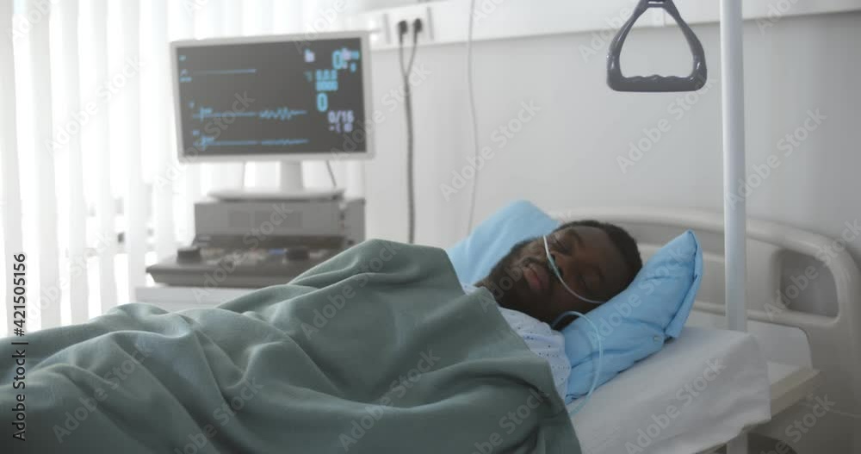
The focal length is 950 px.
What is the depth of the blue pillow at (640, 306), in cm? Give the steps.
Edges: (567, 383), (702, 269)
Actual span ≈ 32.8 cm
Span in the image = √((702 - 567)² + (383 - 269)²) = 177 px
Depth = focal length × actual span / span in the image = 950 × 32.8 / 177 = 176.0 cm
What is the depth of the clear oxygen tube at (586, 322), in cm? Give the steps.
Edges: (554, 256), (567, 405)
Actual span ≈ 27.0 cm
Span in the image = √((567 - 554)² + (405 - 256)²) = 150 px
Depth = focal length × actual span / span in the image = 950 × 27.0 / 150 = 171.0 cm
